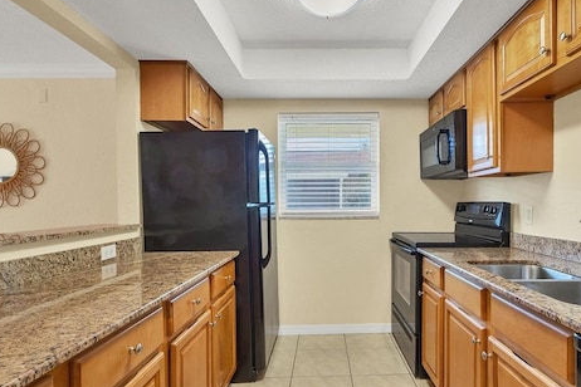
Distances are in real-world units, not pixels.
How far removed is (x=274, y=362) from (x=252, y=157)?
1575 mm

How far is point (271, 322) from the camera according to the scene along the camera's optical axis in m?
2.64

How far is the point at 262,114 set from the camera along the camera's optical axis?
10.6 ft

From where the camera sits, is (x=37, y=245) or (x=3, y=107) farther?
(x=3, y=107)

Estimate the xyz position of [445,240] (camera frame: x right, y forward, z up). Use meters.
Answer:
(1.17, 2.39, -0.35)

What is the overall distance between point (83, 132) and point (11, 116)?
2.20 feet

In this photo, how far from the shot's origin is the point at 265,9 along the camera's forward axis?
225 centimetres

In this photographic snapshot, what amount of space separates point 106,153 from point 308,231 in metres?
1.93

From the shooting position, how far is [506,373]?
116 centimetres

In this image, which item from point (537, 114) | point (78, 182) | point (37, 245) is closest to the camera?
point (37, 245)

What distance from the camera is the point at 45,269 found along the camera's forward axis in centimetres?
156

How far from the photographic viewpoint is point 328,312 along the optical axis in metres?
3.12

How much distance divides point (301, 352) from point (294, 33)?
2.49 metres

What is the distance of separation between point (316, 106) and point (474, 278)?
7.26 ft

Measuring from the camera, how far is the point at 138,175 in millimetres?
2352

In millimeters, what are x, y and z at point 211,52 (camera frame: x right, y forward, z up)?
(-481, 2254, 892)

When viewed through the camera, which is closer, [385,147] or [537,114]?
[537,114]

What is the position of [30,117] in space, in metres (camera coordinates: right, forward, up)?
(-2.30, 3.34, 0.67)

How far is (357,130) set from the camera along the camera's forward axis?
10.4 ft

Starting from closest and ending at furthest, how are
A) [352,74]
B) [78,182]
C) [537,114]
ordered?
[537,114]
[352,74]
[78,182]

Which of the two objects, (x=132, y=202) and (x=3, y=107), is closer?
(x=132, y=202)

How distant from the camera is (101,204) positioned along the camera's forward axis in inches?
127

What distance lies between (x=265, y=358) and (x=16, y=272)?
1547 millimetres
